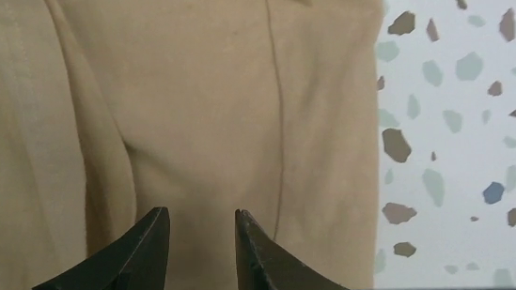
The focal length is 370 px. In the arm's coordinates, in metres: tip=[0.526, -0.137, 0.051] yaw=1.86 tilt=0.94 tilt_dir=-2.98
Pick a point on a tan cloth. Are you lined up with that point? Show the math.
Tan cloth: at (109, 74)
Going straight down, the gripper lands at: (193, 213)
Gap right in the image ≈ -0.040 m
Gap up in the image ≈ 0.064 m
Image right, in the arm's axes = (cos(yaw), sin(yaw)) = (cos(1.86), sin(1.86)) = (-0.285, 0.958)
Image up, in the arm's axes = (-sin(yaw), cos(yaw)) = (-0.958, -0.285)
Move = gap right × image right + gap up × image up = -0.040 × (-0.285, 0.958) + 0.064 × (-0.958, -0.285) = (-0.050, -0.057) m
New position = tip + move = (0.526, -0.137) + (-0.050, -0.057) = (0.476, -0.194) m
Length of the move = √((-0.050)² + (-0.057)²) = 0.076 m
Lined up (within 0.02 m)? 0.076 ≥ 0.02, so no
